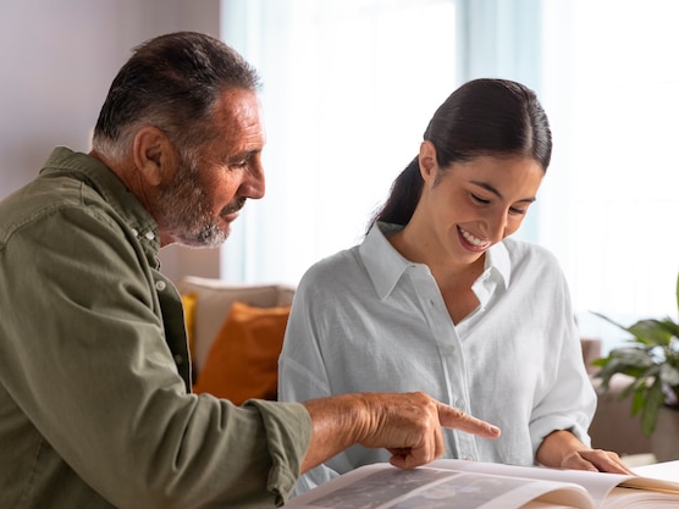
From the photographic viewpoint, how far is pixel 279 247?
487 centimetres

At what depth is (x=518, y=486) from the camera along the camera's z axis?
97cm

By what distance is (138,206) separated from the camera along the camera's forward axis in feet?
3.75

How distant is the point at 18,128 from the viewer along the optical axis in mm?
4875

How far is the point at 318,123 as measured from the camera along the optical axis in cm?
473

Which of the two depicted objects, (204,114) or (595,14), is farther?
(595,14)

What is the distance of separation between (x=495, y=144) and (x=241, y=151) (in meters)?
0.47

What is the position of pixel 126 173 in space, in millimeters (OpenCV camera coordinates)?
(-261, -99, 1162)

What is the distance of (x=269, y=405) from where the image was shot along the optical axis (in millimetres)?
945

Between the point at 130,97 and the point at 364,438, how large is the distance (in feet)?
1.65

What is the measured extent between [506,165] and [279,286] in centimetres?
281

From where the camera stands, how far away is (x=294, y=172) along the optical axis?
15.8ft

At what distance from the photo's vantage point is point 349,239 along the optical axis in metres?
4.63

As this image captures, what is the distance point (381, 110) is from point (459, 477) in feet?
11.7

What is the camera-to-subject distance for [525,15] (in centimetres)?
390

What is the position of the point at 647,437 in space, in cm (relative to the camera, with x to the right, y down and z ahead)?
(91, 54, 279)

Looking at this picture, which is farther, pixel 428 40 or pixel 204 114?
pixel 428 40

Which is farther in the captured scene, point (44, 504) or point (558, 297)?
point (558, 297)

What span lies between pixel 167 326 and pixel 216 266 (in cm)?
422

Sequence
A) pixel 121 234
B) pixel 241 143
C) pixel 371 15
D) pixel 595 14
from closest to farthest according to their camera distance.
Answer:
pixel 121 234 → pixel 241 143 → pixel 595 14 → pixel 371 15

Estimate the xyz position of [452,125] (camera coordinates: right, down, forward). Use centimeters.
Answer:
(18, -21, 154)

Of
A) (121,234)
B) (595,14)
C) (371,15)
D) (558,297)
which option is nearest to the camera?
(121,234)

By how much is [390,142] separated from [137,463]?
3.71 m
